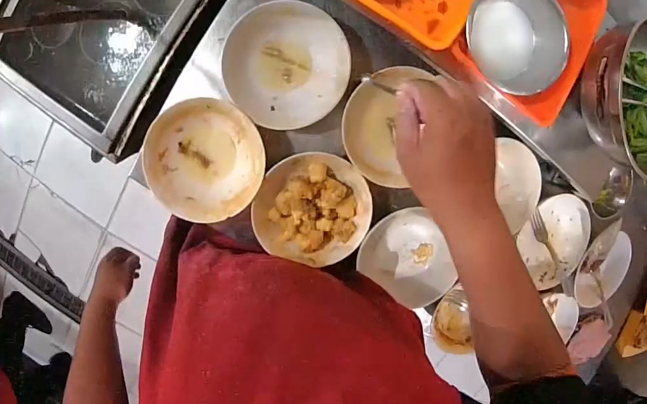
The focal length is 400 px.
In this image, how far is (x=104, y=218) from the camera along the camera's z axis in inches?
53.83

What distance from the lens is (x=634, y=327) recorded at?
0.74 metres

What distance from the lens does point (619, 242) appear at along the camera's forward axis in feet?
1.97

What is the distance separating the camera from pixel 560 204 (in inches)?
23.49

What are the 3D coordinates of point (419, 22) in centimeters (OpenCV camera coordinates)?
(10.9, -19.9, 39.9)

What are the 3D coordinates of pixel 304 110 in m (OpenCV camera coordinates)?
(-0.023, -0.114, 0.481)

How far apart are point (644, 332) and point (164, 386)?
43.20 inches

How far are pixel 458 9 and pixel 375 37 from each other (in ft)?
0.43

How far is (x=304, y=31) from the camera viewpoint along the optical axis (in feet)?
1.54

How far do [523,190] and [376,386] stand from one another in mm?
414

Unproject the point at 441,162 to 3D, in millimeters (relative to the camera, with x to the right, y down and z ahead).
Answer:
(96, -31, 309)

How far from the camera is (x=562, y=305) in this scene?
647mm

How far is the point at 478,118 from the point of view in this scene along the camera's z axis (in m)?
0.30

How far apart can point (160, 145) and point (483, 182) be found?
38.5 centimetres

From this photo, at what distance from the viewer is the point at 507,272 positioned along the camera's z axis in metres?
0.33

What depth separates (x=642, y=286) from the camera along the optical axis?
2.333 ft
